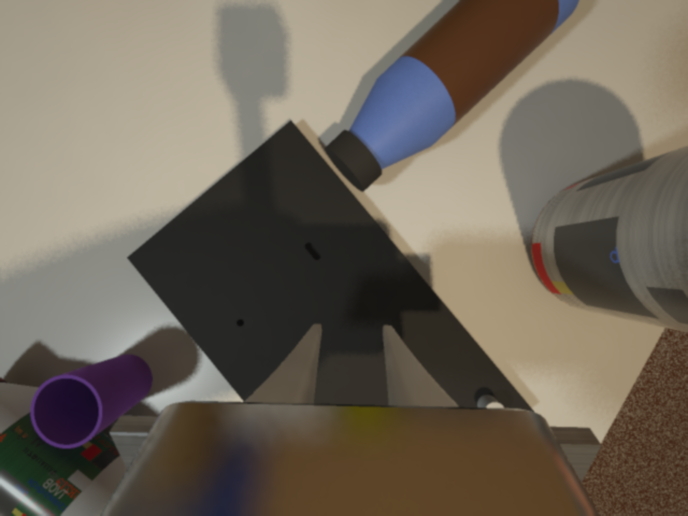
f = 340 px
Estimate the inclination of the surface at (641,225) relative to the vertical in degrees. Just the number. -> 0
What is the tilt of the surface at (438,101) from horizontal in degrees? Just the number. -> 29
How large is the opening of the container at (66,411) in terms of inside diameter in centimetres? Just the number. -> 3.1
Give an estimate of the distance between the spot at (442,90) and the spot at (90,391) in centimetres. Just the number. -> 24.3
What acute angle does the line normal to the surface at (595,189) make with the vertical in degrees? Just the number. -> 89
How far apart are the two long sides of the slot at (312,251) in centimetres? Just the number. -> 0.4
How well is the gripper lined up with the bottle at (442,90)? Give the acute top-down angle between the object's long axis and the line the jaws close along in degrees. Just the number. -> 44
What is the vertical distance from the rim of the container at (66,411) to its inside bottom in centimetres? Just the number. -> 3.7
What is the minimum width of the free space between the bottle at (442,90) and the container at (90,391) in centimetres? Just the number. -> 15.7
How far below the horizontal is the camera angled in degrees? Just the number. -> 89
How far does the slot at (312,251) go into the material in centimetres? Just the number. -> 0.4
